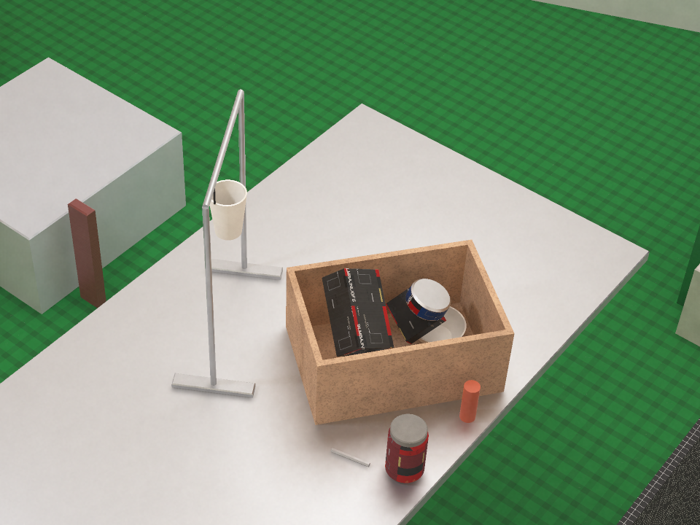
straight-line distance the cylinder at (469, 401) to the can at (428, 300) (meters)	0.21
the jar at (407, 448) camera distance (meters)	2.48
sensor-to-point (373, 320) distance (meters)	2.60
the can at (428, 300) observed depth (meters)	2.68
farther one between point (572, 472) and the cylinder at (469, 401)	point (572, 472)
